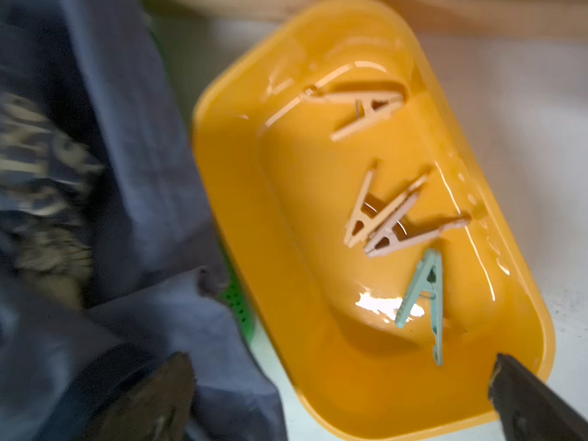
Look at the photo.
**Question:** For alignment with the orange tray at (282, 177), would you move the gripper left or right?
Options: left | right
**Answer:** left

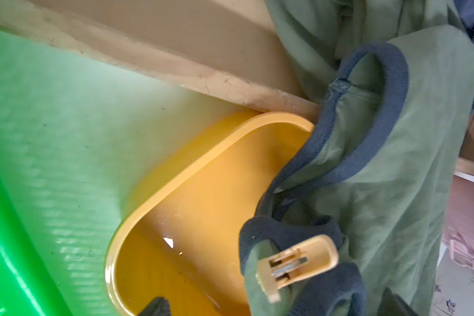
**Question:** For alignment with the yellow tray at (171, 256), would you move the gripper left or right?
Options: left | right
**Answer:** left

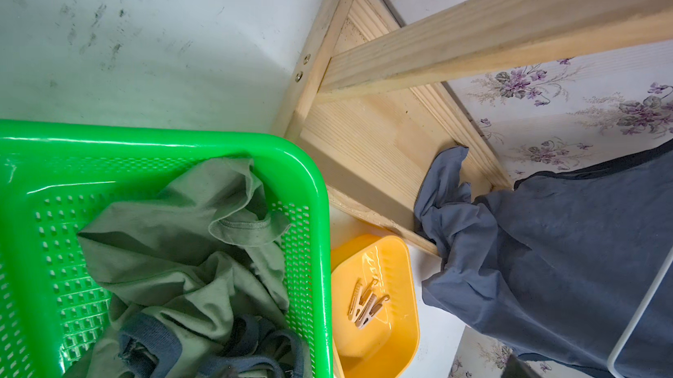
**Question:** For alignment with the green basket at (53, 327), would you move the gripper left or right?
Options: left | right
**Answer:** left

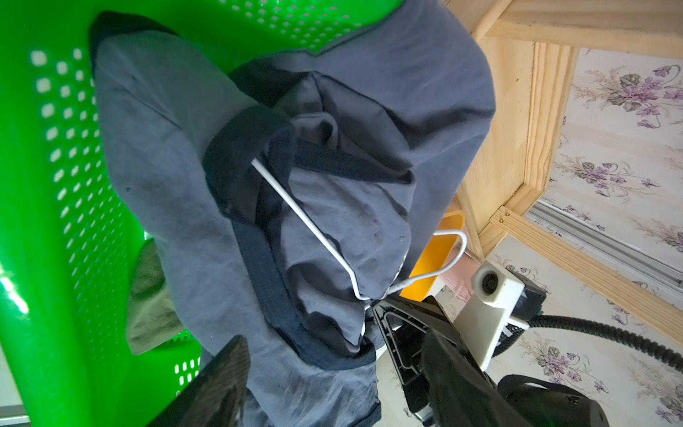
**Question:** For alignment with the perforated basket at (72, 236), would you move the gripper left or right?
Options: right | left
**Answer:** left

